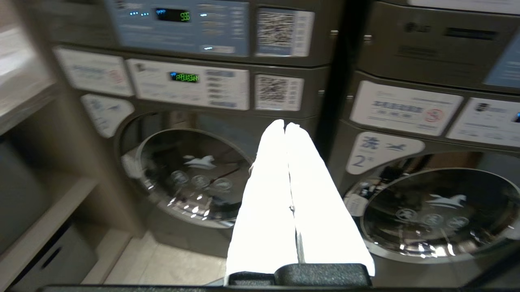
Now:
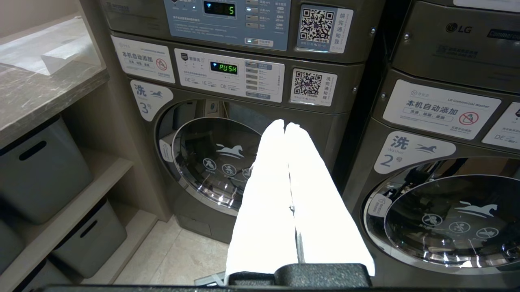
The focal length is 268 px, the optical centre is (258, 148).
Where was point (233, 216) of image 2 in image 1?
[209, 227]
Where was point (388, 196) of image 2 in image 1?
[363, 195]
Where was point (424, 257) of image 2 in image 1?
[401, 249]
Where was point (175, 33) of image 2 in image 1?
[127, 42]
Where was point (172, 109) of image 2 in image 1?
[136, 121]
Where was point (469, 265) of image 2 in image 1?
[443, 254]
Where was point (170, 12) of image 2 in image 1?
[117, 21]
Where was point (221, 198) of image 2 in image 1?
[195, 209]
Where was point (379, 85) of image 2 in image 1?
[344, 87]
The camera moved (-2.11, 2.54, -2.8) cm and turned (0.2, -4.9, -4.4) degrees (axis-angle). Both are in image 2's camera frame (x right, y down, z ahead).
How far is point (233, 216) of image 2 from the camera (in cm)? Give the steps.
Match in image 1: (209, 227)
Lens distortion: small
Without the rotation = (209, 227) rotated by (-0.2, 4.9, 4.4) degrees = (226, 224)
Disparity in y = 224 − 216 = 8 px, too small to triangulate
Depth ≈ 109.0 cm
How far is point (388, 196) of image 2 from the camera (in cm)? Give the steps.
Match in image 1: (363, 195)
Lens distortion: small
Without the rotation = (363, 195) rotated by (-0.2, 4.9, 4.4) degrees = (386, 207)
Disparity in y = 207 − 196 = 11 px
Pixels from centre = 207 − 148 = 59 px
Depth = (focal length × move down − pixels from centre × move ahead) ÷ disparity = (268 × 2.54 − 59 × (-2.8)) ÷ 11 = (680.72 − (-165.2)) ÷ 11 = 845.92 ÷ 11 = 76.9 cm
